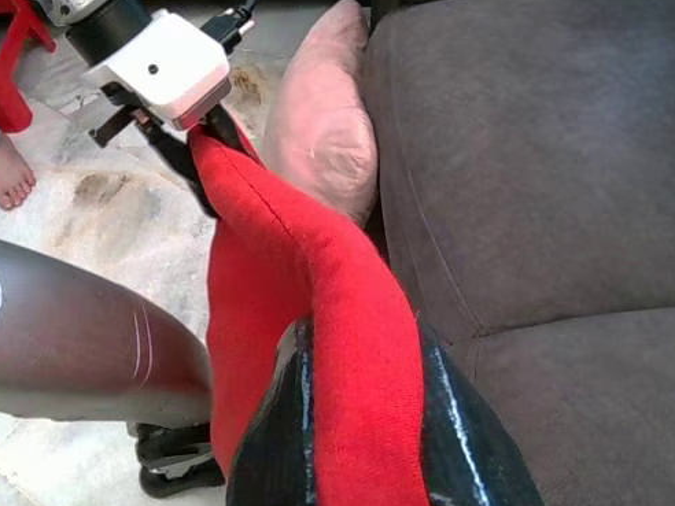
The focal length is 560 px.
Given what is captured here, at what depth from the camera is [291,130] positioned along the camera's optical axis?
0.88 meters

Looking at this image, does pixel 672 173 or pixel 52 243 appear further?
pixel 52 243

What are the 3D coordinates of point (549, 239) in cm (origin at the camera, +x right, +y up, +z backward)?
(19.5, 1.2, -52.0)

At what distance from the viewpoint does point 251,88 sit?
1.31 metres

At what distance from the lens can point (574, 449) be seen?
422 millimetres

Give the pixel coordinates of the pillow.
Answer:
[287,266]

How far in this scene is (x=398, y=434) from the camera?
60 millimetres

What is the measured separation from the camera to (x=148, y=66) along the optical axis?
0.921 ft

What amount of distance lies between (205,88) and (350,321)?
0.782 ft

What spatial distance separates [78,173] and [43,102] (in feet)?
0.90

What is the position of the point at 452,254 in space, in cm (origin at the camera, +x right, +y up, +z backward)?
(11.2, -0.2, -55.4)

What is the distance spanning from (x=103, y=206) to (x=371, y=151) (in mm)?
643

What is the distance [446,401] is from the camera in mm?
63

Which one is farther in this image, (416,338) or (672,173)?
(672,173)

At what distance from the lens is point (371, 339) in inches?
2.67

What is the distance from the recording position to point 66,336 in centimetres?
31.3

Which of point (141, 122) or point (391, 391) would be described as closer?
point (391, 391)

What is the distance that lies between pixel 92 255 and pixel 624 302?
920 millimetres
